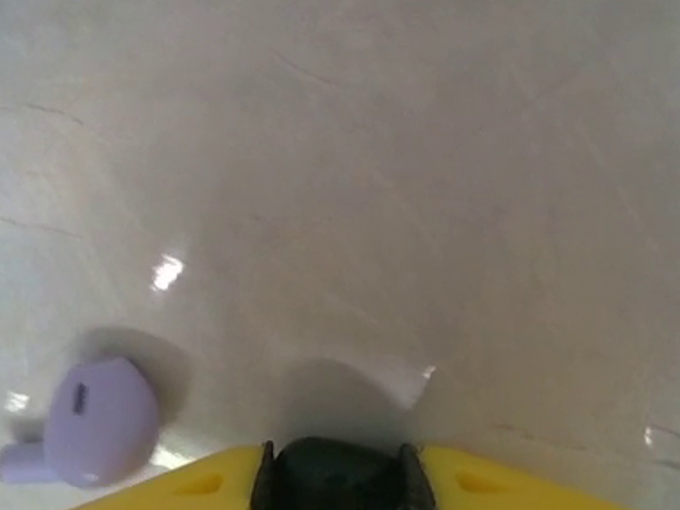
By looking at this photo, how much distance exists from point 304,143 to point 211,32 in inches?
0.61

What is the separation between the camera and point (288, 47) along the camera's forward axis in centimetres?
7.2

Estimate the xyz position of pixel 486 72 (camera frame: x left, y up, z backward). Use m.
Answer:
(-0.015, 0.018, -0.069)

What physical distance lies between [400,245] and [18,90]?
0.160ft

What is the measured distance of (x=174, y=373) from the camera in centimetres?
9.5

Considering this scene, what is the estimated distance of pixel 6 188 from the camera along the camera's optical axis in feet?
0.29

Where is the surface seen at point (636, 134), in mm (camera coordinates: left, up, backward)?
(-29, 12, -68)

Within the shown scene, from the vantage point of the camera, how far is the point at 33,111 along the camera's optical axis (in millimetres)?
83

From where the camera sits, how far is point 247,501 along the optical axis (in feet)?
0.24

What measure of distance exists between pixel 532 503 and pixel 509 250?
26mm

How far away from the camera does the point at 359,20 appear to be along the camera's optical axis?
0.228ft

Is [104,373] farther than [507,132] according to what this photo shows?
Yes

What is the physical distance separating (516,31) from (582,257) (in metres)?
0.03

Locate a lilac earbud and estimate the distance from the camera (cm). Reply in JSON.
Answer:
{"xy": [93, 423], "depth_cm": 9.2}

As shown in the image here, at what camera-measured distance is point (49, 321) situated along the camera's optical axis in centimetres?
9.7

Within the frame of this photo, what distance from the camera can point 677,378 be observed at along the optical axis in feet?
0.26

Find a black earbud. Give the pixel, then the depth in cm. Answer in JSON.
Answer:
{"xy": [336, 480], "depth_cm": 8.7}

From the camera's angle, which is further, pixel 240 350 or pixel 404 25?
pixel 240 350
